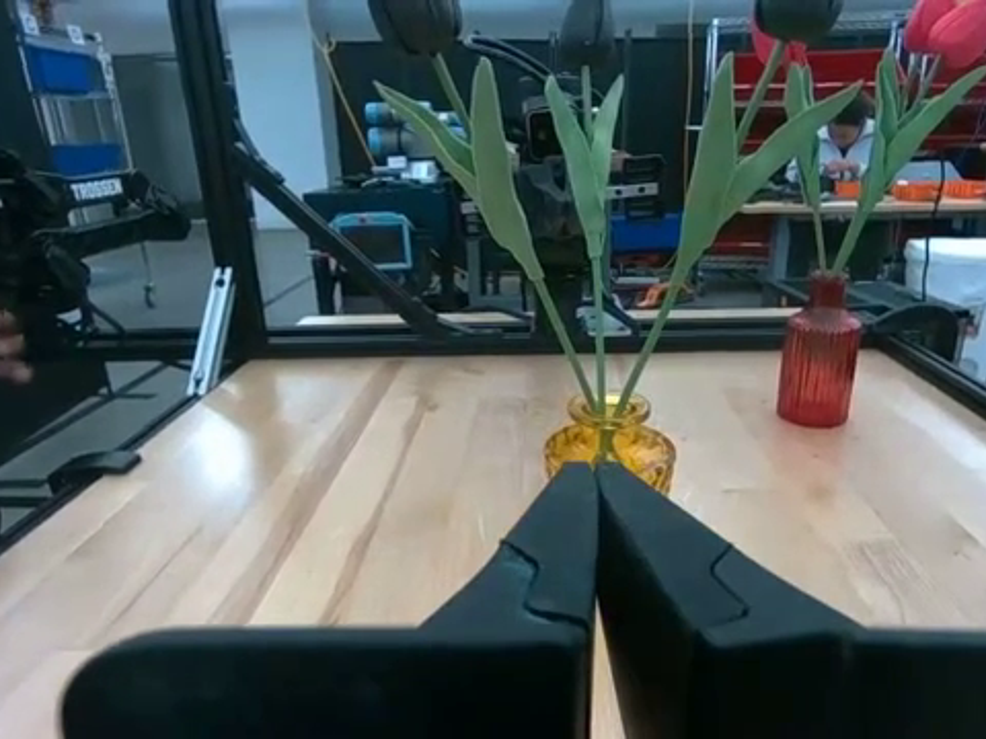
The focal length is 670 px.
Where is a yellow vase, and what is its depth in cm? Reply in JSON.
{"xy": [641, 448], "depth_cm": 35.5}
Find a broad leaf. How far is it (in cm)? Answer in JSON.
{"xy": [791, 134], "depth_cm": 29.5}
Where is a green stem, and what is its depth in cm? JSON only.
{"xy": [440, 64], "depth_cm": 27.1}
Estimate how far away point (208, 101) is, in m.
0.677
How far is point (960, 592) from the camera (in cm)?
36.2
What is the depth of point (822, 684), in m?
0.039
